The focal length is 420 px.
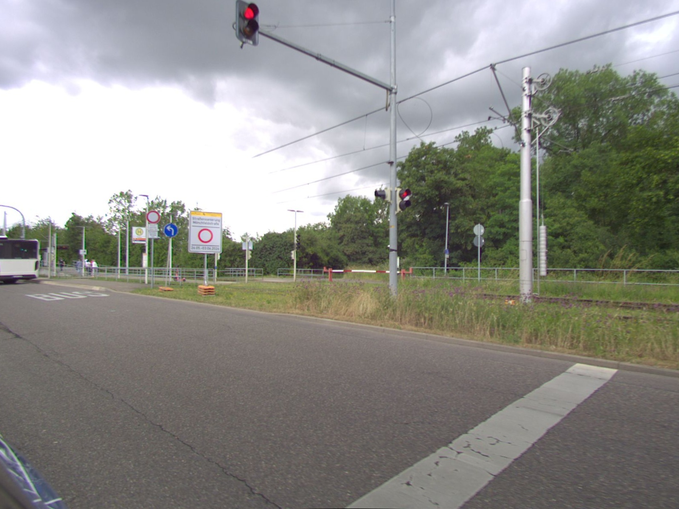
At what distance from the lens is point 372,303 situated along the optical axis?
1036 centimetres

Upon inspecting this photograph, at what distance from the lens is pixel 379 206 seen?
70004mm

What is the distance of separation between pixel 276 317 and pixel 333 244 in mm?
44311

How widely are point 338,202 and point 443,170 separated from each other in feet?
127

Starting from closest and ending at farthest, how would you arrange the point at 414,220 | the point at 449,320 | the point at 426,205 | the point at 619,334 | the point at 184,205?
the point at 619,334, the point at 449,320, the point at 426,205, the point at 414,220, the point at 184,205

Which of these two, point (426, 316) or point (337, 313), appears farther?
point (337, 313)

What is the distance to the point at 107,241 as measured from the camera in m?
67.6

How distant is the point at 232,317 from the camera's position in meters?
10.6

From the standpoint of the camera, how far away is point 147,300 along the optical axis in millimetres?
15132

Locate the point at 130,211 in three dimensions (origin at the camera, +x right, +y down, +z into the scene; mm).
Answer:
(-33522, -6741, 69136)

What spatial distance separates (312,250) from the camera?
49.5 m

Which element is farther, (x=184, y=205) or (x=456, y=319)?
(x=184, y=205)

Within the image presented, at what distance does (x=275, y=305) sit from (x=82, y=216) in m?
81.3

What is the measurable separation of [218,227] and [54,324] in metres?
7.89

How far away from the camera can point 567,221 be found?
2829 centimetres

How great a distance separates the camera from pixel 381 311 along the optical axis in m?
9.53

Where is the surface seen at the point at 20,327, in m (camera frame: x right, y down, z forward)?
(-6.92, 1.54, 9.48)

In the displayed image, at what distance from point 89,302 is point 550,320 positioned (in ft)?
47.4

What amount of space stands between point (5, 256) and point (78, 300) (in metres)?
15.2

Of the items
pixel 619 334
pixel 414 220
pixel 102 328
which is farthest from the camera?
pixel 414 220

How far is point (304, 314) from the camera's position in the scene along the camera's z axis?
10.5m

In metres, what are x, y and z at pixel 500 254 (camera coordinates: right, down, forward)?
(11.55, -0.03, 29.95)

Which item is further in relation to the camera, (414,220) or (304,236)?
(304,236)
